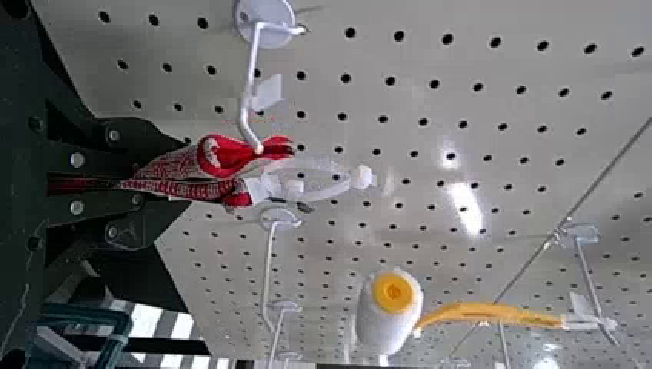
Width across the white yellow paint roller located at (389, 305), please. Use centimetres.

4.1

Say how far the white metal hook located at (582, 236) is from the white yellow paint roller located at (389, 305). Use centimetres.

22.5

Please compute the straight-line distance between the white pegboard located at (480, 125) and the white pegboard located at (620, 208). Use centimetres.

16.9

